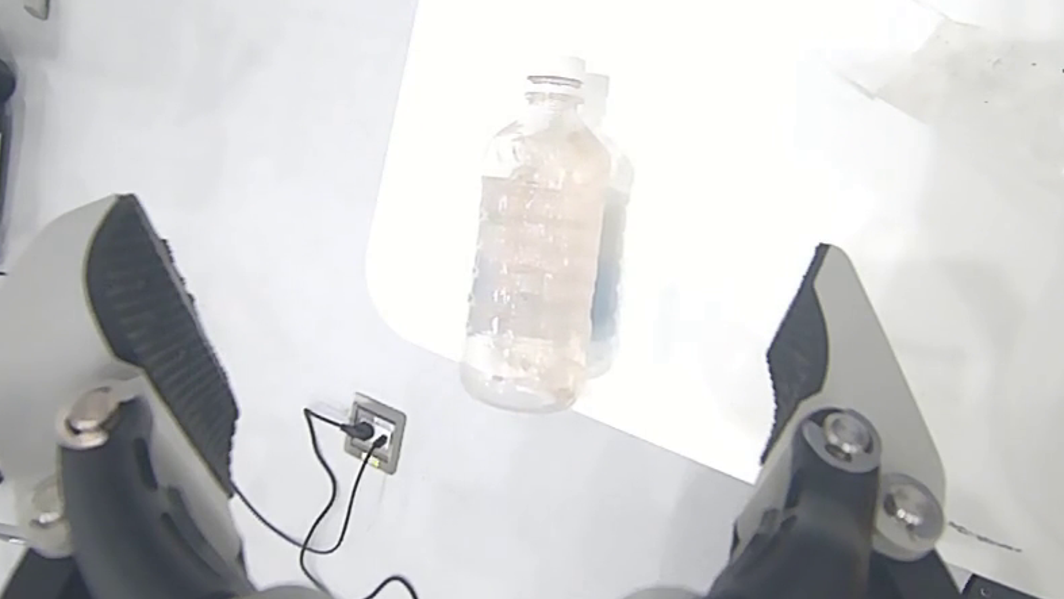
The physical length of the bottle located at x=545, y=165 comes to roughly 188 millimeters.
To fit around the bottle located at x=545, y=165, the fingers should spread 63 millimeters.
